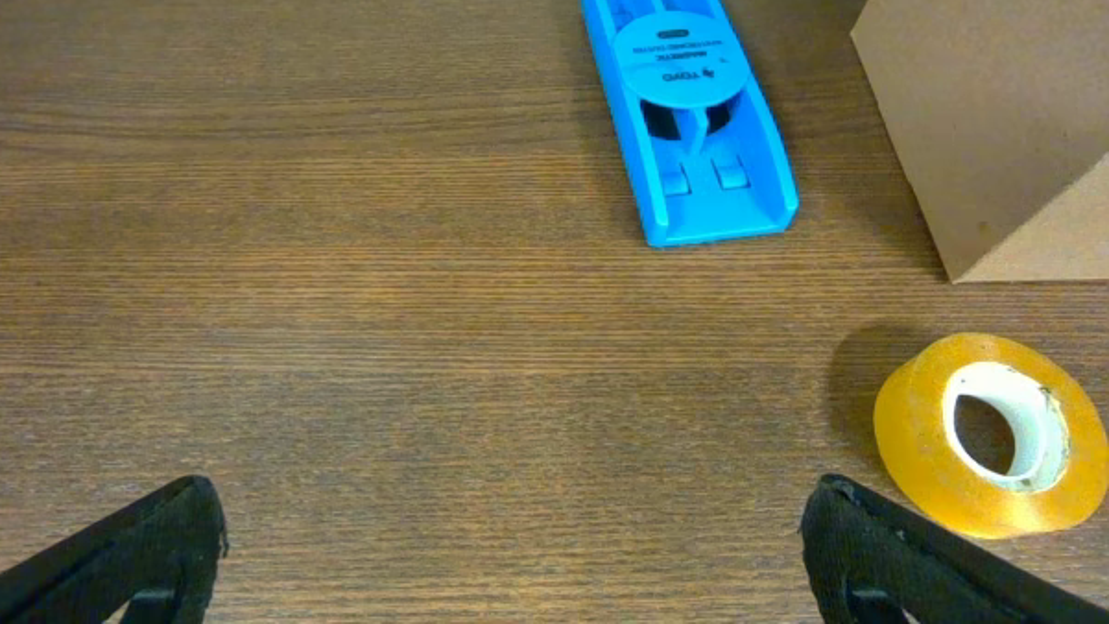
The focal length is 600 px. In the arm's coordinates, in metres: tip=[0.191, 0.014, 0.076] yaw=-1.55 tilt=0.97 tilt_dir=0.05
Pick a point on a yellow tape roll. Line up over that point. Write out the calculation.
Yellow tape roll: at (1041, 497)
Going straight down, the gripper lands at: (528, 560)
Offset right in the picture ≈ 0.138 m
Offset up in the picture ≈ 0.013 m
Picture right, in the arm's axes = (cos(yaw), sin(yaw)) = (cos(-1.55), sin(-1.55)) = (0.021, -1.000)
Picture up, in the arm's axes = (-sin(yaw), cos(yaw)) = (1.000, 0.021)
Move = offset right × picture right + offset up × picture up = 0.138 × (0.021, -1.000) + 0.013 × (1.000, 0.021) = (0.016, -0.138) m
Goal = tip + move = (0.191, 0.014) + (0.016, -0.138) = (0.207, -0.124) m
Length of the move = √(0.016² + (-0.138)²) = 0.139 m
Lined up before the move (within 0.02 m)? 0.139 ≥ 0.02, so no
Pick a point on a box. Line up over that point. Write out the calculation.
Box: at (980, 34)
Going straight down, the gripper lands at: (528, 560)
Offset right in the picture ≈ 0.150 m
Offset up in the picture ≈ 0.153 m
Picture right, in the arm's axes = (cos(yaw), sin(yaw)) = (cos(-1.55), sin(-1.55)) = (0.021, -1.000)
Picture up, in the arm's axes = (-sin(yaw), cos(yaw)) = (1.000, 0.021)
Move = offset right × picture right + offset up × picture up = 0.150 × (0.021, -1.000) + 0.153 × (1.000, 0.021) = (0.156, -0.147) m
Goal = tip + move = (0.191, 0.014) + (0.156, -0.147) = (0.347, -0.133) m
Length of the move = √(0.156² + (-0.147)²) = 0.214 m
Lined up before the move (within 0.02 m)? 0.214 ≥ 0.02, so no
